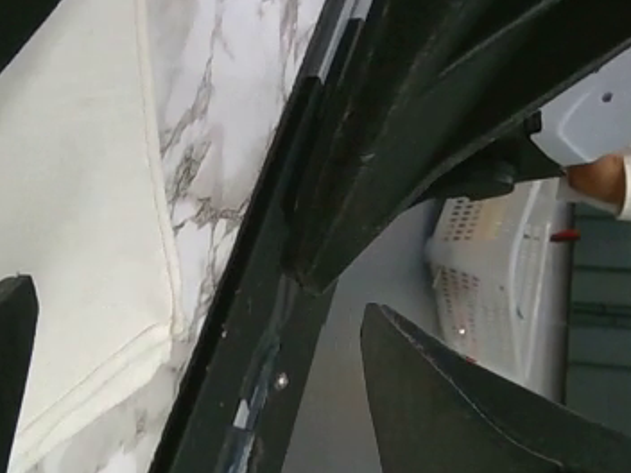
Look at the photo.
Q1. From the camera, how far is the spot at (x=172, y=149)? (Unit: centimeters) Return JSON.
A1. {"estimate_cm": 30.8}

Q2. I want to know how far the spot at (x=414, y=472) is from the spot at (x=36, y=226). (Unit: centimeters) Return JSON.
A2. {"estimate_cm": 16.3}

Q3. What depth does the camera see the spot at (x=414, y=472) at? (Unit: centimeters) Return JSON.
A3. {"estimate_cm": 11.1}

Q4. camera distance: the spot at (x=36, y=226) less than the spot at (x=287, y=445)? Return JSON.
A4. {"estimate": true}

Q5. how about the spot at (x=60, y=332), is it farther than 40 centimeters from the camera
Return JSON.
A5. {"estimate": false}

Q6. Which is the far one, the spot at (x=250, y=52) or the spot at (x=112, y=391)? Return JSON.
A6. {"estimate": "spot at (x=250, y=52)"}

